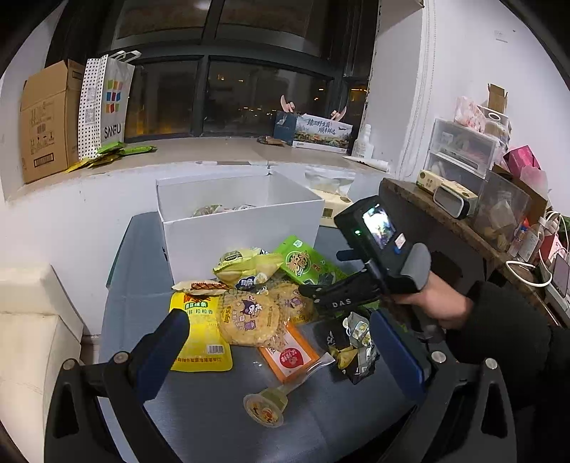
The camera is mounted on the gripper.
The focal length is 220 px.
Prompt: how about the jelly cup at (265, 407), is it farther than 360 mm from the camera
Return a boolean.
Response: false

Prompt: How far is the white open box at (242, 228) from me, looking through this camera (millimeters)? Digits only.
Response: 329

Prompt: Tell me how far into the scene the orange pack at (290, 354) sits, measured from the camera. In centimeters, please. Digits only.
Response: 23.6

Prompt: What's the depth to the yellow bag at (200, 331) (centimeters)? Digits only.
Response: 24.6

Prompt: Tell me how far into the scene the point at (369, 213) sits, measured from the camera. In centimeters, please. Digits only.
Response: 21.9

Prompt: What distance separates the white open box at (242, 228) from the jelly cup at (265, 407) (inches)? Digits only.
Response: 9.7

